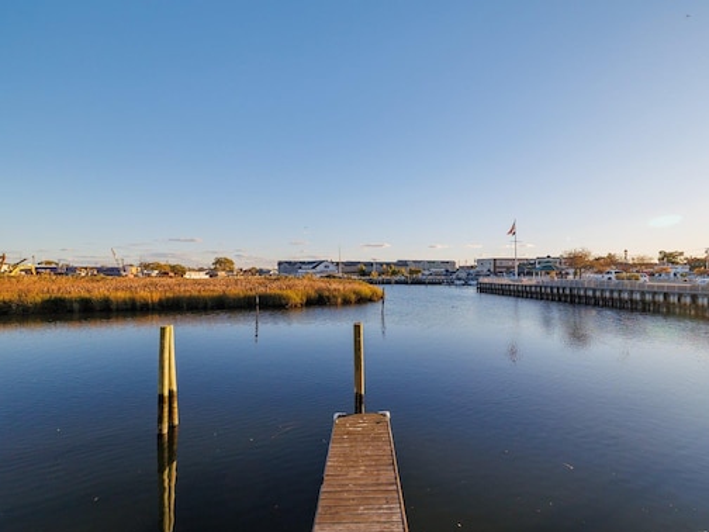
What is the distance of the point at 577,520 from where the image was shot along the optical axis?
7005 mm

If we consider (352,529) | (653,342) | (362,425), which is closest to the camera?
(352,529)

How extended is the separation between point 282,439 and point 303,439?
53cm

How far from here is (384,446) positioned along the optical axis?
8680mm

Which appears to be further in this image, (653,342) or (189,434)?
(653,342)

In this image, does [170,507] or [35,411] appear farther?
[35,411]

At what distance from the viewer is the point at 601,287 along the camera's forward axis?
4884 cm

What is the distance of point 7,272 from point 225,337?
64693 millimetres

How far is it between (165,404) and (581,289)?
53846 millimetres

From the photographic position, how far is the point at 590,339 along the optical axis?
25220 millimetres

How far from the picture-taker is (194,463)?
9.54m

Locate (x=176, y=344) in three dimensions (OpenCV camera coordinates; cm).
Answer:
(-971, 435, 2425)

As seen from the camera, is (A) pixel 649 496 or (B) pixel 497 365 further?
(B) pixel 497 365

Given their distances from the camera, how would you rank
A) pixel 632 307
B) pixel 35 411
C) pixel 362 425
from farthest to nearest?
pixel 632 307 → pixel 35 411 → pixel 362 425

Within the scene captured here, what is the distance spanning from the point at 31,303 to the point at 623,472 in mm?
44498

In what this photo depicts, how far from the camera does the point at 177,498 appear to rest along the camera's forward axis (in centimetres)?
813

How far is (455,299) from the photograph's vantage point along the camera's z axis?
67874 millimetres

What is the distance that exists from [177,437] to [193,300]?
34.0 metres

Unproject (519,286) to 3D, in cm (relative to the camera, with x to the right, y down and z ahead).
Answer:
(2848, 364, 7211)

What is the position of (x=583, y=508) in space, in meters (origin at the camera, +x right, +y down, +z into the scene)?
(4.10, 4.36, 7.33)

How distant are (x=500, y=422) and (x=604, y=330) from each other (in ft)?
72.2

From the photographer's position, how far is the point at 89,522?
24.2 feet

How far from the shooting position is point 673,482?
27.0 feet
